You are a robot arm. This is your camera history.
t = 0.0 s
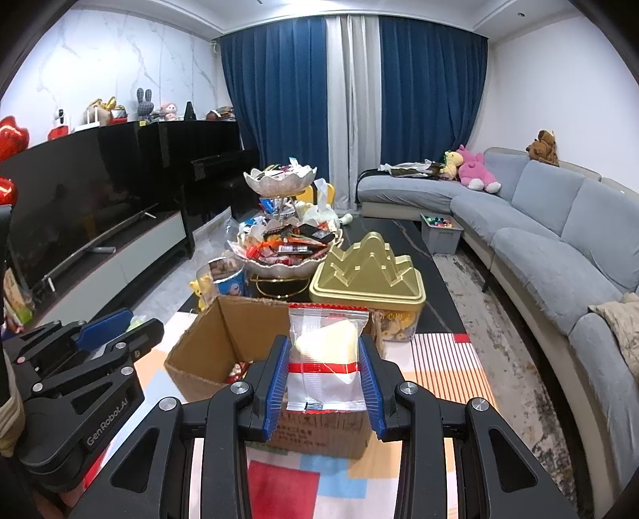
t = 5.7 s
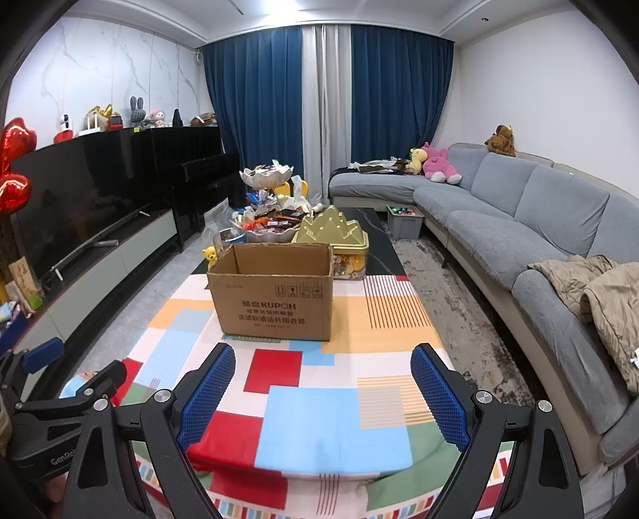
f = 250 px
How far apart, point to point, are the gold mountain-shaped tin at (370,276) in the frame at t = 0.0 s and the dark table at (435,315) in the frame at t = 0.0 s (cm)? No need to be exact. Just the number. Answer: 22
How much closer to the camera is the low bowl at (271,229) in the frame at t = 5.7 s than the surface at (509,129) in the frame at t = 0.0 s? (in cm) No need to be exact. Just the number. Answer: 92
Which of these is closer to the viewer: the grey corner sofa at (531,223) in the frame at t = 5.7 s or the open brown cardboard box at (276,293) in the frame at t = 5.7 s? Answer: open brown cardboard box
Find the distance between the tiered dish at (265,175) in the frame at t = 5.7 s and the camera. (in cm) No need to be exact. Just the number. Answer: 77
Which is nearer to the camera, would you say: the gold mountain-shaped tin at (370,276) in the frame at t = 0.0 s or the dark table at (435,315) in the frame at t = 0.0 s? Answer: gold mountain-shaped tin
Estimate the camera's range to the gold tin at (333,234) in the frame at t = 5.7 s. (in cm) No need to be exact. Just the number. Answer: 64
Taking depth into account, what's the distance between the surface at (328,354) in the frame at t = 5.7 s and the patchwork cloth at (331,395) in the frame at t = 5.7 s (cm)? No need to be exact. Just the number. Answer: 9
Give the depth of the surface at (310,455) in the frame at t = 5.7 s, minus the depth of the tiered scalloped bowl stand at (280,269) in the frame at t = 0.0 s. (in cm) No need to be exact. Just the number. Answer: -22
